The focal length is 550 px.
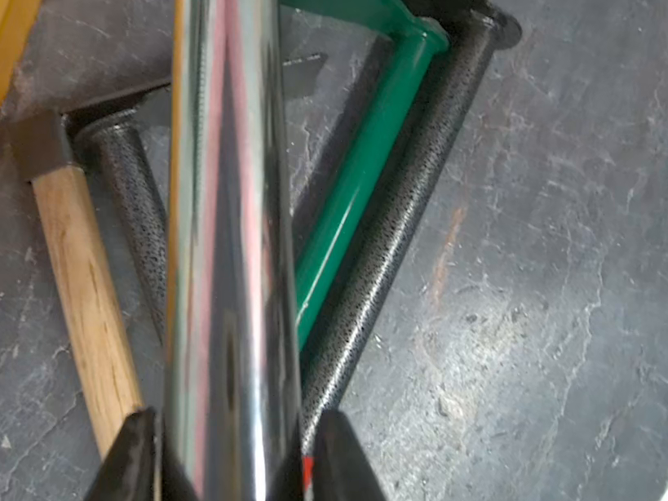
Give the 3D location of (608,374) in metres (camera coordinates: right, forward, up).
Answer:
(0.141, 0.341, -0.058)

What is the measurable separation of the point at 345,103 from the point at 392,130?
0.036 metres

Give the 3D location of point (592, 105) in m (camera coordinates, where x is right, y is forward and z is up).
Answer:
(0.147, 0.343, 0.082)

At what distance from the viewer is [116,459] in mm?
76

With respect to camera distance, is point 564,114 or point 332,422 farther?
point 564,114

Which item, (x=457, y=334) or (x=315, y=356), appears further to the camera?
(x=457, y=334)

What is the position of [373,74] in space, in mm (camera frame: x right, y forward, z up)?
(22, 318, 97)

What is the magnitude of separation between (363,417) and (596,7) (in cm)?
26.3

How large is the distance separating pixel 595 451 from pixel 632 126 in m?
0.169

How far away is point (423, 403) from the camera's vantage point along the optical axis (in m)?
0.321

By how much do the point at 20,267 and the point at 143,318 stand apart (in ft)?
0.236

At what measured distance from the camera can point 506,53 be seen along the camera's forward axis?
334 mm

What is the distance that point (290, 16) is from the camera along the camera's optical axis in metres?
0.308

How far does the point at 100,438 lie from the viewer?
251mm

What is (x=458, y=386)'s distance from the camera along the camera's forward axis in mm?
325

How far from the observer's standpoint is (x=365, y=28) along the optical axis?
317 millimetres

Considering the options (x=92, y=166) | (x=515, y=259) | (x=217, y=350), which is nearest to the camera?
(x=217, y=350)

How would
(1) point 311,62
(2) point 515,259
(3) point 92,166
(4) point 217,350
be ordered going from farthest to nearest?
1. (2) point 515,259
2. (1) point 311,62
3. (3) point 92,166
4. (4) point 217,350

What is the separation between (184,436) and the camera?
8.1 centimetres

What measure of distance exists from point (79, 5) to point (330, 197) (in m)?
0.179

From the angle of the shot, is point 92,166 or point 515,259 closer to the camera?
point 92,166

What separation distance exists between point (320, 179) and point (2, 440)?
0.696 ft

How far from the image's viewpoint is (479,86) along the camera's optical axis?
330 millimetres
